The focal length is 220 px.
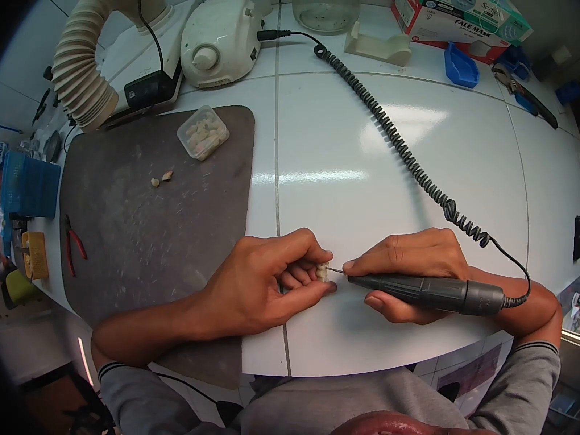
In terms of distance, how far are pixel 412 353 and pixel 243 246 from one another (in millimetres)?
250

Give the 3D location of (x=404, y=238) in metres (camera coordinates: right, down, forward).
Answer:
(0.099, 0.019, 0.176)

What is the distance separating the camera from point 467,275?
149 mm

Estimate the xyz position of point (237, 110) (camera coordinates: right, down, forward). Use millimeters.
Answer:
(-69, -133, 252)

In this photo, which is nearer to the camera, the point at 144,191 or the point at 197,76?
the point at 197,76

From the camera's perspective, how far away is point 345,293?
23.1 cm

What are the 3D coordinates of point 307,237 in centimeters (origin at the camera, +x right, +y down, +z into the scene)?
(1.5, 1.7, 19.2)

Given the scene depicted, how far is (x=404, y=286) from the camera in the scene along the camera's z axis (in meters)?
0.158

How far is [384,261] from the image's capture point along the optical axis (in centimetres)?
16.4

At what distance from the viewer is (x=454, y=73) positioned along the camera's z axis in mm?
210

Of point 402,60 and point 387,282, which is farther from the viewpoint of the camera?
point 402,60

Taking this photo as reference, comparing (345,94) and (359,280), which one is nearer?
(359,280)

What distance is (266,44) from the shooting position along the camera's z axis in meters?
0.255

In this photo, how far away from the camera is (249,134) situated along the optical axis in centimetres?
24.7

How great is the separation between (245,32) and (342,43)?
141 millimetres

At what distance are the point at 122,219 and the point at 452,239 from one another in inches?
16.34

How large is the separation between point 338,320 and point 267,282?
0.110 meters

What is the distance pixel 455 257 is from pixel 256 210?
0.674 ft

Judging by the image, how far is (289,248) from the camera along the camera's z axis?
18.2cm

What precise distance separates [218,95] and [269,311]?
0.270m

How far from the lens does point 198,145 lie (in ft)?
0.805
